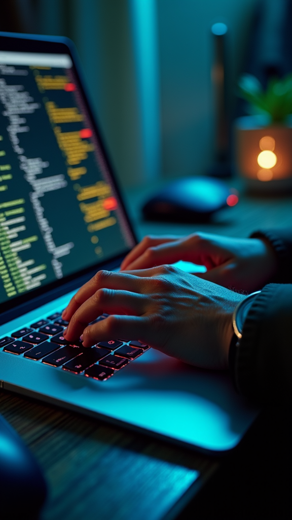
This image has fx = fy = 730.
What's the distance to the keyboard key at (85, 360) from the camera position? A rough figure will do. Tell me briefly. The camera is 0.48 metres from the keyboard key at (85, 360).
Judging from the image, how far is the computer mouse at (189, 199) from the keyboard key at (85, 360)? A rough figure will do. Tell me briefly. Somewhere around 0.41 metres.
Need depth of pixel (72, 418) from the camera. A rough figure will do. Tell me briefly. Pixel (72, 418) sits about 0.44 metres away.
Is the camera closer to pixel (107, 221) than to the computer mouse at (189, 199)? Yep
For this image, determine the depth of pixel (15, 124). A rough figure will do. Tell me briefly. 0.60 metres or so.
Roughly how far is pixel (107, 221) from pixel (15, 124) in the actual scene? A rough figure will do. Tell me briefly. It comes to 0.13 metres.
